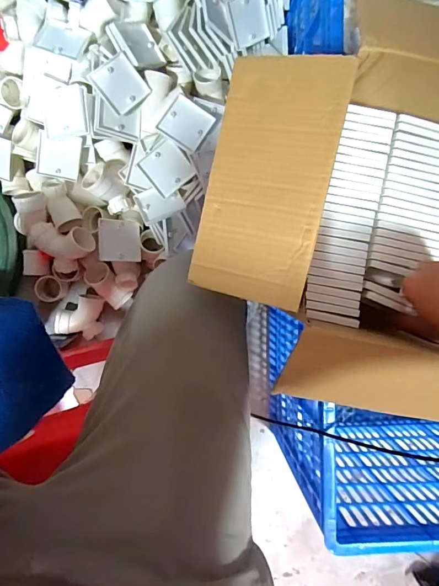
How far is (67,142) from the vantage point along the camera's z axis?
2.451ft

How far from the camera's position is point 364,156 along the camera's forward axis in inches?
17.24

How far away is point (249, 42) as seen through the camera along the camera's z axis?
76.1 centimetres

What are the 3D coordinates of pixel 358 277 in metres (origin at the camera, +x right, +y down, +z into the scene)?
(0.158, -0.017, 0.447)

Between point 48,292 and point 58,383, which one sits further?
point 48,292

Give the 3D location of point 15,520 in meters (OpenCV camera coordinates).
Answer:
(-0.178, 0.198, 0.343)

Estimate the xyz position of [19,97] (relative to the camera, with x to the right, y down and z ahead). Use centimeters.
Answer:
(-39.0, -38.1, 76.6)

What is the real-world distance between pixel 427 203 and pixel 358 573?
992mm

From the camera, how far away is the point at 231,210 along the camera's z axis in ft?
1.22

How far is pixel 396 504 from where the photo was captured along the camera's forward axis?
2.159 ft

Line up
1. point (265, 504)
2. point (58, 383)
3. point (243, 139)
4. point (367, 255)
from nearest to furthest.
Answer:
point (58, 383)
point (243, 139)
point (367, 255)
point (265, 504)

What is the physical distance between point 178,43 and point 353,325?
608 millimetres

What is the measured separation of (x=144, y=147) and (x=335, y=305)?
0.50 metres

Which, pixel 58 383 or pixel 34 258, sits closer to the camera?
pixel 58 383

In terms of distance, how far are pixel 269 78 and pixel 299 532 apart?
1025mm

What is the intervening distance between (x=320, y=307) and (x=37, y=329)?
29.5 centimetres

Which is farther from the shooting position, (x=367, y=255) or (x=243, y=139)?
(x=367, y=255)

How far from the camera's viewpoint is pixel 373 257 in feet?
1.47

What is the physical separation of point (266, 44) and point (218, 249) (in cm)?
61.5

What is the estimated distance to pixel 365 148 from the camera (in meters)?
0.44

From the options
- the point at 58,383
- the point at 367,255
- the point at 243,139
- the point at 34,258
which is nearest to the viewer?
the point at 58,383

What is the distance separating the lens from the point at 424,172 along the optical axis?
0.45 meters

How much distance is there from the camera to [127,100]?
72.2 cm
